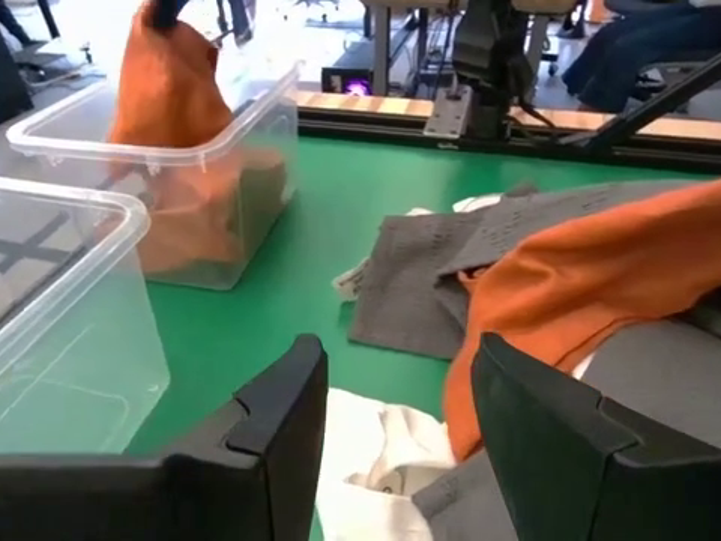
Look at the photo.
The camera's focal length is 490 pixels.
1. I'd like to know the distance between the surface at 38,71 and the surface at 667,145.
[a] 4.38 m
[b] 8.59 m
[a]
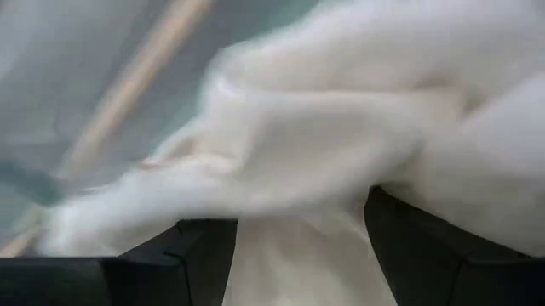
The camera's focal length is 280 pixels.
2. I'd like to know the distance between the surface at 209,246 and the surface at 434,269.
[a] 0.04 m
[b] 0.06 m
[b]
